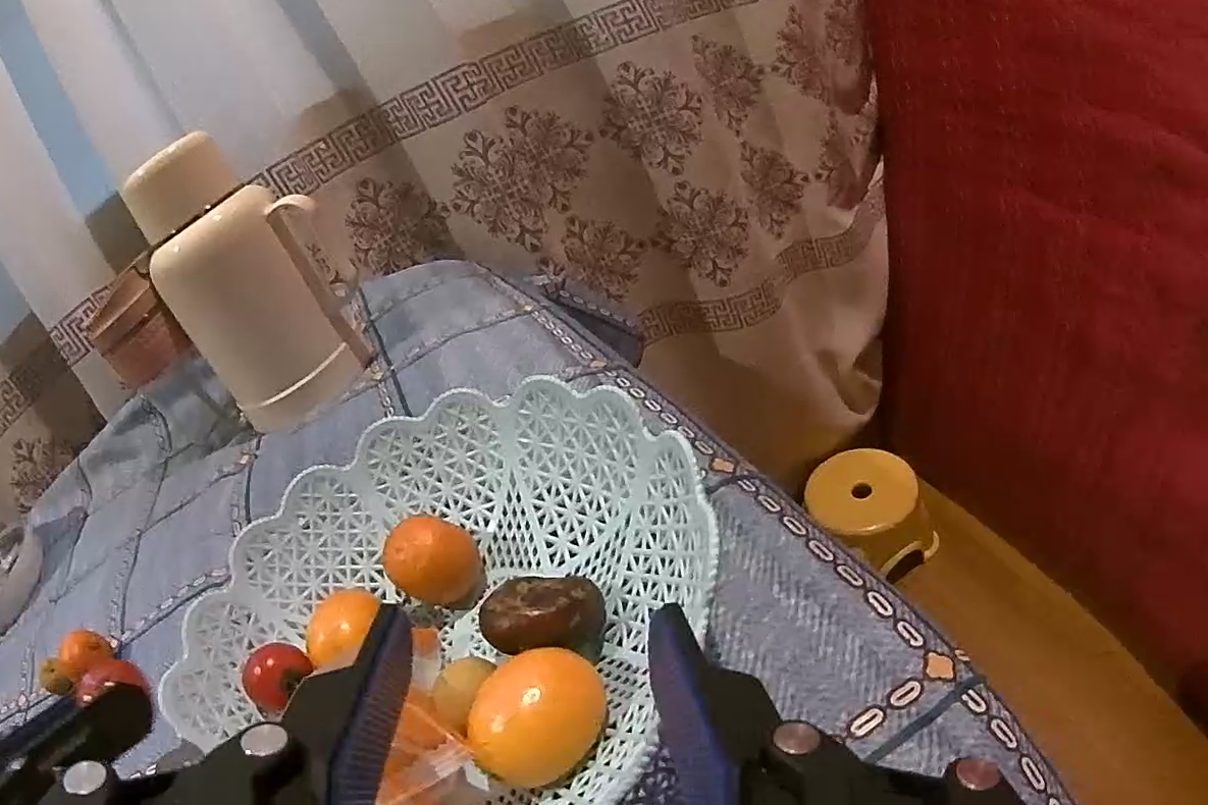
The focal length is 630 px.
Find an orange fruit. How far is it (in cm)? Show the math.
Pixel: (431, 557)
Opposite edges: (386, 537), (477, 583)
Apparent size = sqrt((477 - 386)^2 + (583 - 537)^2) = 102 px
Physical size: about 4.1 cm
Distance = focal length * physical size / apparent size = 630 * 4.1 / 102 = 25.3 cm
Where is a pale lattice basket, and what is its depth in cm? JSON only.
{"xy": [557, 479], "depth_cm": 25.5}
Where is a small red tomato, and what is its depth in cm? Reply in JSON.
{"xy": [273, 672], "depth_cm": 21.7}
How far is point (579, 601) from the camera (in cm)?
19.7
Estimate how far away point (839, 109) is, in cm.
71.9
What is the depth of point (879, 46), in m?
0.680
